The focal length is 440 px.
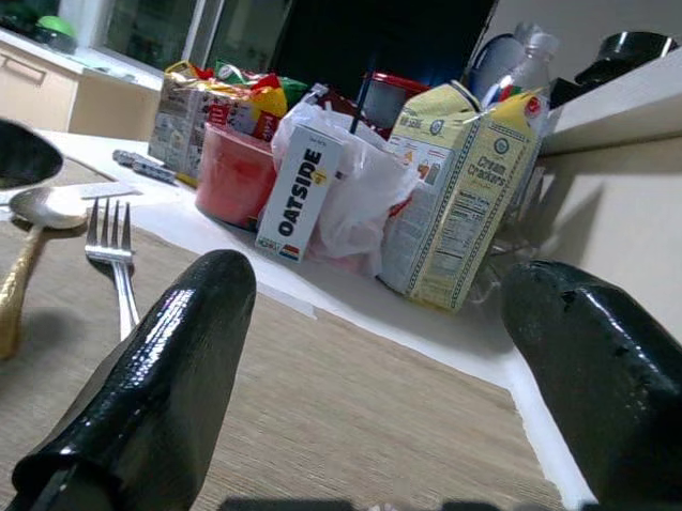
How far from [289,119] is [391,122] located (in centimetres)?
18.6

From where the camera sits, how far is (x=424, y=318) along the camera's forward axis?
0.39 metres

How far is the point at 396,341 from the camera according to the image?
31.3 centimetres

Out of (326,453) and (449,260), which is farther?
(449,260)

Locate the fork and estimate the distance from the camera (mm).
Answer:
[115,261], 258 mm

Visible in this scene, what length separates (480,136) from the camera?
0.37 metres

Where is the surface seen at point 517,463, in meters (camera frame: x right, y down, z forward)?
(0.089, 0.105, 0.218)

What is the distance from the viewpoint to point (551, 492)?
20.6 centimetres

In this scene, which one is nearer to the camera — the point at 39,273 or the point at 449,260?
the point at 39,273

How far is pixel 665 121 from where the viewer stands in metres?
0.27

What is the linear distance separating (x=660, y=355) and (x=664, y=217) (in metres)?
0.25

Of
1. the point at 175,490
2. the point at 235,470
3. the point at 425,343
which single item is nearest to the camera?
the point at 175,490

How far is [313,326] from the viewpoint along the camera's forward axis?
11.09 inches

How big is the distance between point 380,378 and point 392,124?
0.37m

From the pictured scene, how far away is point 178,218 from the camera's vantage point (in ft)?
1.27

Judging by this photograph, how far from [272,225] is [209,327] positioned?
32.7 cm

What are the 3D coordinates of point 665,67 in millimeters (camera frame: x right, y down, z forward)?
(197, -114, 261)

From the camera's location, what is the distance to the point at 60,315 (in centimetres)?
19.1
